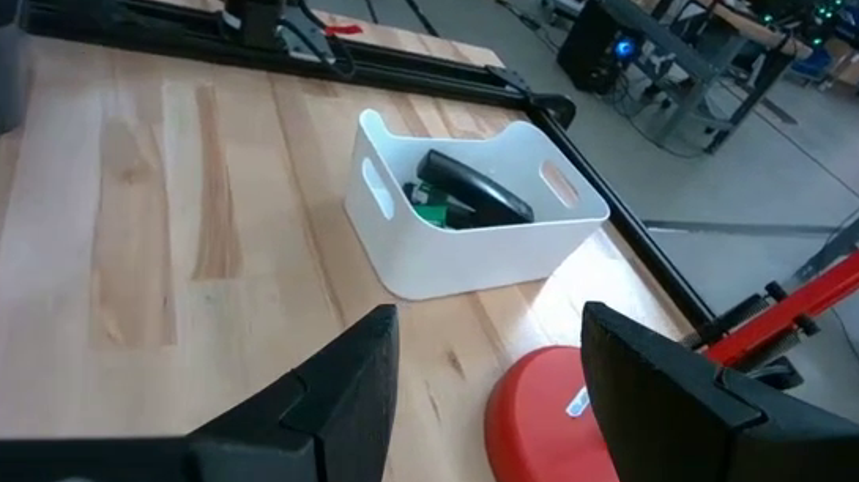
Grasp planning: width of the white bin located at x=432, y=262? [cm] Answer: Looks like 20.9cm.
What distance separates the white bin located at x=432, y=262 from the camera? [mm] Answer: Estimated at 358mm.
